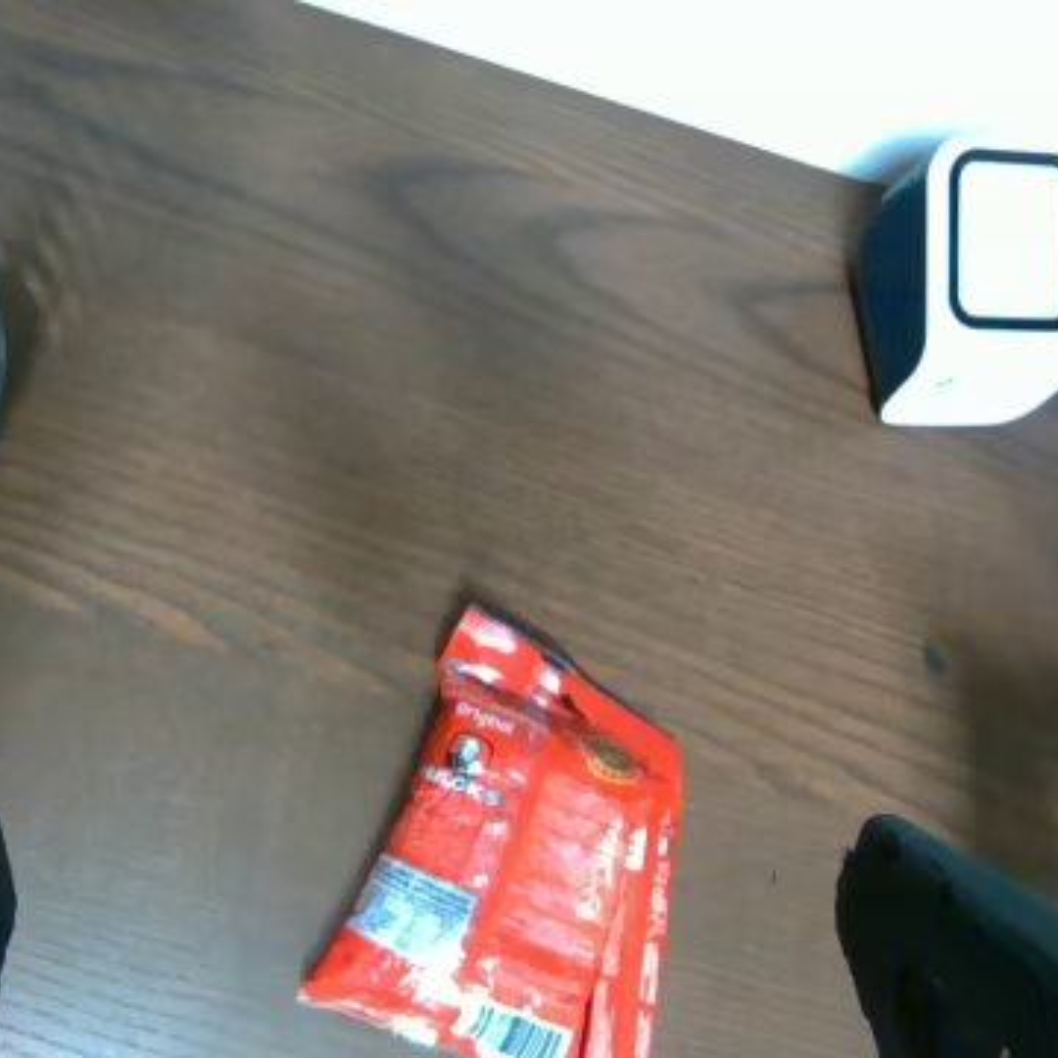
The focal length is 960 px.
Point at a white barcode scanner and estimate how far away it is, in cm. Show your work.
Pixel: (971, 260)
Edges: (971, 142), (971, 424)
Apparent size = 424 - 142 = 282 px
True size ≈ 13.8 cm
Depth = focal length * true size / apparent size = 960 * 13.8 / 282 = 47.0 cm
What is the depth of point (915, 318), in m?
0.46
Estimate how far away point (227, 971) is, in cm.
37.5
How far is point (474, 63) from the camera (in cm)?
53.0
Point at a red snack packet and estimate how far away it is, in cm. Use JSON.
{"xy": [501, 944], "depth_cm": 36.2}
